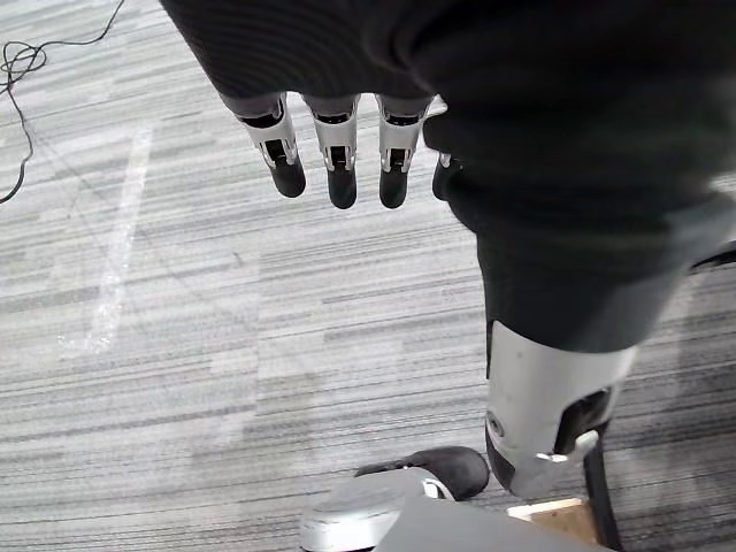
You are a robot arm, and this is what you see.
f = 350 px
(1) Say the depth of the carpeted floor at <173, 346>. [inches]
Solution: 24.3
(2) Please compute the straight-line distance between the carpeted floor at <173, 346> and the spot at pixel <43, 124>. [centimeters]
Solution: 87.9
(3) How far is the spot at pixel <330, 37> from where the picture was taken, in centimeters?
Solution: 6.9
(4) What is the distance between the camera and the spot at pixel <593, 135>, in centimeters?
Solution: 5.3
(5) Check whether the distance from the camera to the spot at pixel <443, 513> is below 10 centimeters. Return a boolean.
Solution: False
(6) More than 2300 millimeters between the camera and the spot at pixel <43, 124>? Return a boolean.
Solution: False
